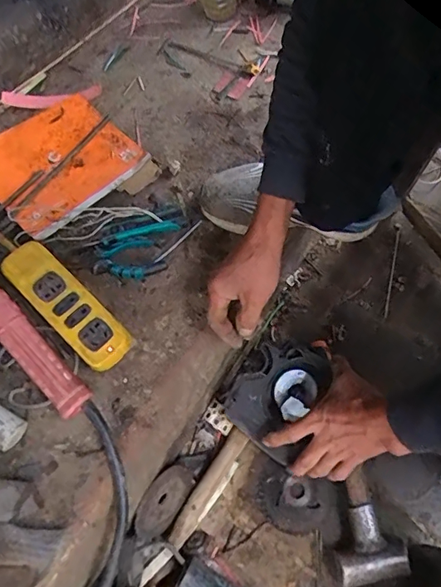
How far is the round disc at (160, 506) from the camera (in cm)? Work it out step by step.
Edges: (183, 465), (139, 540)
Actual span ≈ 11.0 cm
Span in pixels = √((183 - 139)² + (540 - 465)²) = 87 px
Focal length ≈ 460 px
Distance from the camera = focal length × actual span / span in pixels = 460 × 11.0 / 87 = 58.2 cm
